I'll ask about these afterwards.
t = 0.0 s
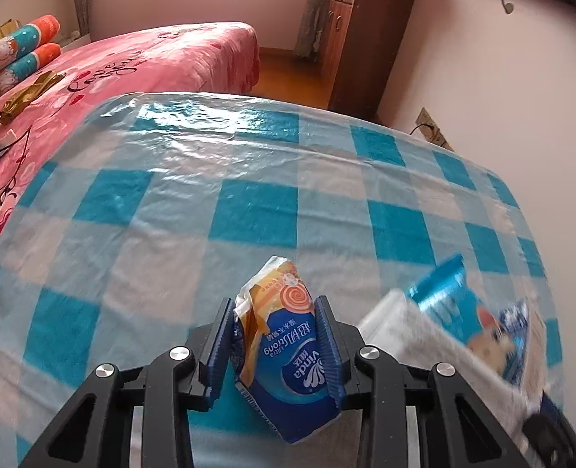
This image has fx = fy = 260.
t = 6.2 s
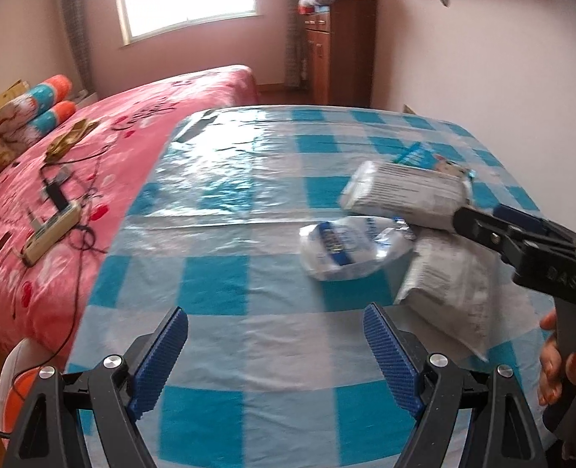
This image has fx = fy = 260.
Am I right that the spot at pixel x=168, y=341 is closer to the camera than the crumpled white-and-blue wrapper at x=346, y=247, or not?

yep

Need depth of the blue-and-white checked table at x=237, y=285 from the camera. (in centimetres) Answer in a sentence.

In this image, the depth of the blue-and-white checked table at x=237, y=285 is roughly 19.5 cm.

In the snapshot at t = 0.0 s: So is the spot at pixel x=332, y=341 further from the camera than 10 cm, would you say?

nope

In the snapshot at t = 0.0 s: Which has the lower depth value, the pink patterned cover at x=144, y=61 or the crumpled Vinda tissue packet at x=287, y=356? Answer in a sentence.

Comparing the pink patterned cover at x=144, y=61 with the crumpled Vinda tissue packet at x=287, y=356, the nearer to the camera is the crumpled Vinda tissue packet.

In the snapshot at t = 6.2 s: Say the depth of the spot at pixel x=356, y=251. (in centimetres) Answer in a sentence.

The distance between the lens and the spot at pixel x=356, y=251 is 19.0 cm.

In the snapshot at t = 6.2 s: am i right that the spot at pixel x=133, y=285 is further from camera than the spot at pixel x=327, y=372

yep

